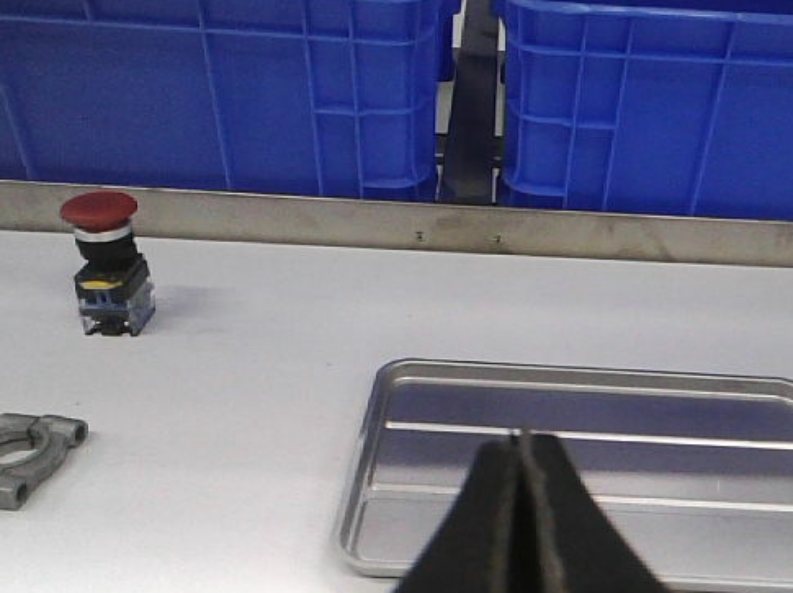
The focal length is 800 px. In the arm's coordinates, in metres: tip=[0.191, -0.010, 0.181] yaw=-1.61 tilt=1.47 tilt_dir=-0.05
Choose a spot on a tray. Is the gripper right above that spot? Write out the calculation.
Tray: pixel (726, 476)
Where the gripper would land: below the picture
Offset right in the picture ≈ 0.105 m
Offset up in the picture ≈ 0.215 m
Picture right, in the arm's axes = (cos(yaw), sin(yaw)) = (cos(-1.61), sin(-1.61)) = (-0.039, -0.999)
Picture up, in the arm's axes = (-sin(yaw), cos(yaw)) = (0.999, -0.039)
Move = offset right × picture right + offset up × picture up = 0.105 × (-0.039, -0.999) + 0.215 × (0.999, -0.039) = (0.211, -0.113) m
Goal = tip + move = (0.191, -0.010) + (0.211, -0.113) = (0.402, -0.123) m
Distance to move = √(0.211² + (-0.113)²) = 0.239 m
Lined up (within 0.02 m)? 0.239 ≥ 0.02, so no
